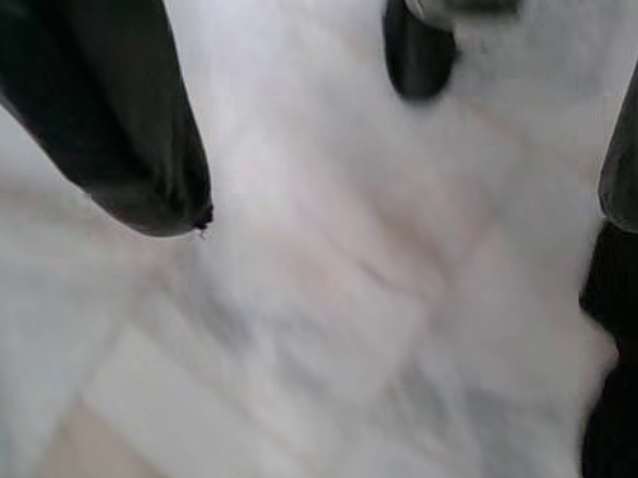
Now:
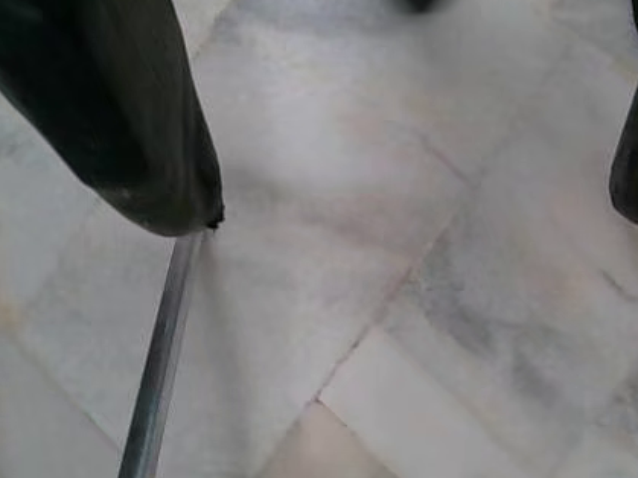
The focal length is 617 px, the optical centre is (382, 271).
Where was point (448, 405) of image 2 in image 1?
[213, 403]
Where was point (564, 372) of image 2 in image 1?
[330, 365]
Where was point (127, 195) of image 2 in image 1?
on the gripper
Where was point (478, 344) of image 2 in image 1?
[238, 339]
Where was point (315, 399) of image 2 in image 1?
[77, 400]
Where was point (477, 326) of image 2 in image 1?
[234, 320]
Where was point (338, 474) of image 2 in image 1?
[109, 477]
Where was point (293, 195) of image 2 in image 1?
[34, 193]
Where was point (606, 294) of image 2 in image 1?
[365, 282]
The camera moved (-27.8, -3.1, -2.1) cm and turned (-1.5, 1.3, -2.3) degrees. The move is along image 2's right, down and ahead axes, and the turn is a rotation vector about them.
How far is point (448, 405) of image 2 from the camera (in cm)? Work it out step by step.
Match in image 1: (213, 403)
Lens distortion: small
With the camera's turn undone = (213, 403) rotated by (1.5, -1.3, 2.3) degrees = (194, 380)
Shift in x = 194 - 448 = -254 px
Pixels from centre = 194 - 382 = -188 px
Depth = (focal length × move right - pixels from centre × move ahead) / shift = (617 × (-27.8) - (-188) × (-2.1)) / (-254) = (-17152.6 - 394.8) / (-254) = -17547.4 / (-254) = 69.1 cm
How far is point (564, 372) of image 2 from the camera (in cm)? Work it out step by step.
Match in image 1: (330, 365)
Lens distortion: small
With the camera's turn undone = (330, 365) rotated by (1.5, -1.3, 2.3) degrees = (313, 346)
Shift in x = 313 - 564 = -251 px
Pixels from centre = 313 - 382 = -69 px
Depth = (focal length × move right - pixels from centre × move ahead) / shift = (617 × (-27.8) - (-69) × (-2.1)) / (-251) = (-17152.6 - 144.9) / (-251) = -17297.5 / (-251) = 68.9 cm
